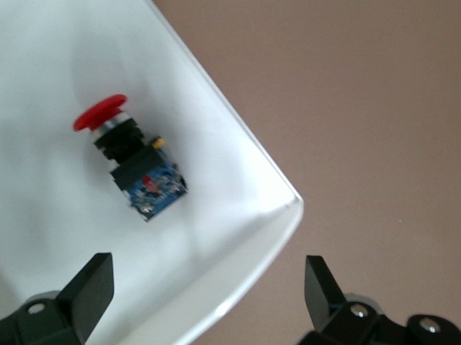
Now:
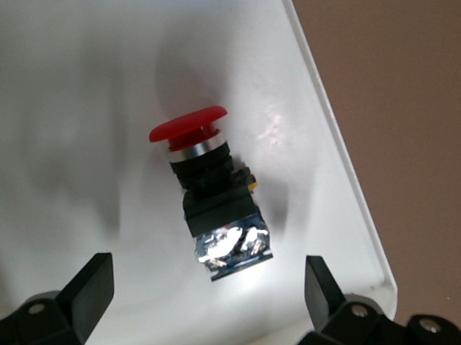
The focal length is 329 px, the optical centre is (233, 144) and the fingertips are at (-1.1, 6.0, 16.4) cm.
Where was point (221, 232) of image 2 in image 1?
[142, 183]
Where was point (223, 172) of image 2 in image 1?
[132, 139]
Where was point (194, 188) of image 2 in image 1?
[114, 156]
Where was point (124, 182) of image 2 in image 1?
[71, 171]
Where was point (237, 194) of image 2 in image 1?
[145, 151]
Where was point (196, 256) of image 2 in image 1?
[129, 206]
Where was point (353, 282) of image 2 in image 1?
[269, 204]
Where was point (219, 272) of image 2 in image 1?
[150, 214]
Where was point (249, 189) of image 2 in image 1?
[153, 146]
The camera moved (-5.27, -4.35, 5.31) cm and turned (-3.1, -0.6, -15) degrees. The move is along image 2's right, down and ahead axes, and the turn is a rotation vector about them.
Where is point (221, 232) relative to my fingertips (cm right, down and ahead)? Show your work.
Match in image 1: (142, 183)
Lens distortion: small
Without the rotation = (142, 183) rotated by (3.1, 0.6, 15) degrees = (141, 141)
Disparity in y = 141 - 232 = -91 px
Pixels from centre = 141 - 144 = -3 px
Depth = (focal length × move down - pixels from centre × move ahead) / disparity = (329 × (-4.35) - (-3) × 5.31) / (-91) = (-1431.15 - (-15.93)) / (-91) = -1415.22 / (-91) = 15.6 cm
Right of the camera = (x - centre x) × depth / focal length = (221 - 233) × 15.6 / 329 = -0.6 cm
Down from the camera = (y - centre y) × depth / focal length = (232 - 144) × 15.6 / 329 = 4.2 cm
Offset = (right, down, depth) - fingertips = (-0.6, 4.2, 15.6) - (-1.1, 6.0, 16.4) = (0.5, -1.8, -0.8) cm
Between the fingers? no
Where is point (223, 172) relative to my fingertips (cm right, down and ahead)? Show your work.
Match in image 1: (132, 139)
Lens distortion: small
Without the rotation = (132, 139) rotated by (3.1, 0.6, 15) degrees = (142, 96)
Disparity in x = 142 - 223 = -81 px
Pixels from centre = 142 - 233 = -91 px
Depth = (focal length × move right - pixels from centre × move ahead) / disparity = (329 × (-5.27) - (-91) × 5.31) / (-81) = (-1733.83 - (-483.21)) / (-81) = -1250.62 / (-81) = 15.4 cm
Right of the camera = (x - centre x) × depth / focal length = (223 - 233) × 15.4 / 329 = -0.5 cm
Down from the camera = (y - centre y) × depth / focal length = (172 - 144) × 15.4 / 329 = 1.3 cm
Offset = (right, down, depth) - fingertips = (-0.5, 1.3, 15.4) - (-1.1, 6.0, 16.4) = (0.6, -4.7, -1.0) cm
Between the fingers? no
